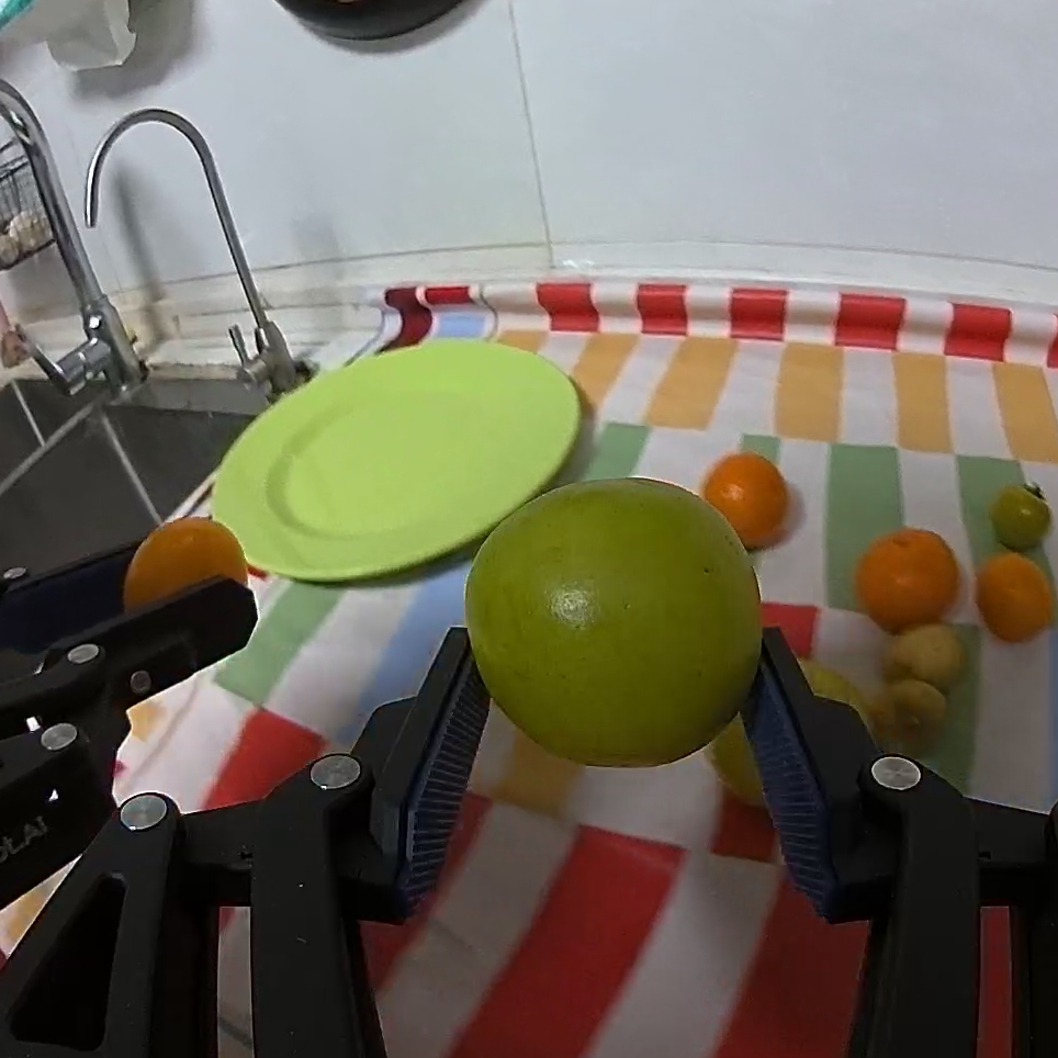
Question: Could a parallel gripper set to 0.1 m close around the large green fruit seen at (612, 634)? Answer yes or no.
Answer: yes

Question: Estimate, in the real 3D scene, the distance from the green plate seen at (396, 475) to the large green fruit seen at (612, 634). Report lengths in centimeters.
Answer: approximately 30.0 cm

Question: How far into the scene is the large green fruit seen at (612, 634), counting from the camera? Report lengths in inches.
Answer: approximately 3.6 in

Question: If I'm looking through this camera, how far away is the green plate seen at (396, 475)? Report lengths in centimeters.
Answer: approximately 36.5 cm

